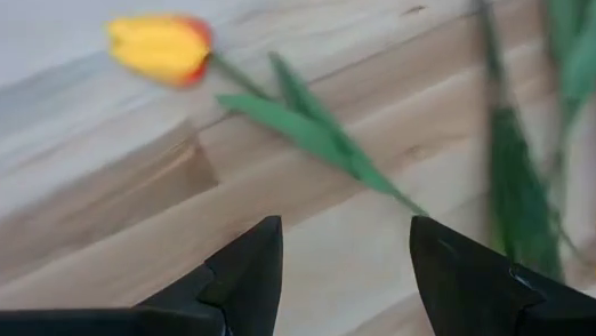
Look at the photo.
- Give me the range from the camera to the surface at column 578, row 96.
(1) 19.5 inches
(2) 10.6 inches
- (2)
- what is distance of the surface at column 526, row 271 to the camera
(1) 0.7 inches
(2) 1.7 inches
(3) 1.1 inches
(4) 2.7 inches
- (4)
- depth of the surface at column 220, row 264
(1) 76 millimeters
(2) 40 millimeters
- (1)
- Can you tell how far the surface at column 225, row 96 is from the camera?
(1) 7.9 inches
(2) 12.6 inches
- (1)
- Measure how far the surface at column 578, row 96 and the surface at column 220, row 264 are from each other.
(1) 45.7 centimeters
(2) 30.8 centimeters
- (2)
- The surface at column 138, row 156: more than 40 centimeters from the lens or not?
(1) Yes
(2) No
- (2)
